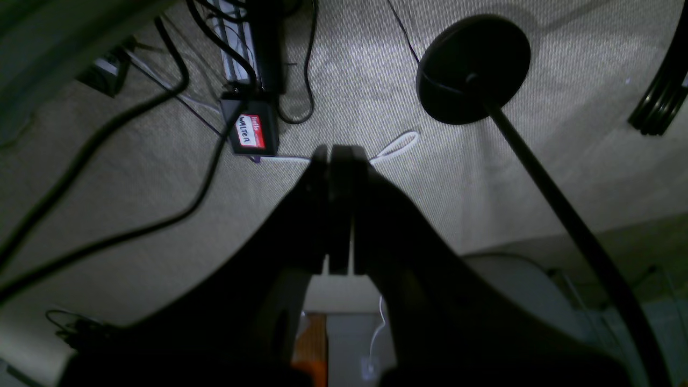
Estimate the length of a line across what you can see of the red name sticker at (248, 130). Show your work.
Physical span ≈ 7.0 cm
Opposite edges: (246, 114), (251, 147)
Span in pixels = √((251 − 246)² + (147 − 114)²) = 33 px
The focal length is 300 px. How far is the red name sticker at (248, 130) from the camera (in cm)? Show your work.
Depth = focal length × physical span / span in pixels = 300 × 7.0 / 33 = 63.6 cm
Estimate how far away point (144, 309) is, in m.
1.399
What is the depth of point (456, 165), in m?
0.793
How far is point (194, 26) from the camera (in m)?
0.524
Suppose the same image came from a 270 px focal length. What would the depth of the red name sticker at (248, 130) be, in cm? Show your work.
Depth = focal length × physical span / span in pixels = 270 × 7.0 / 33 = 57.3 cm
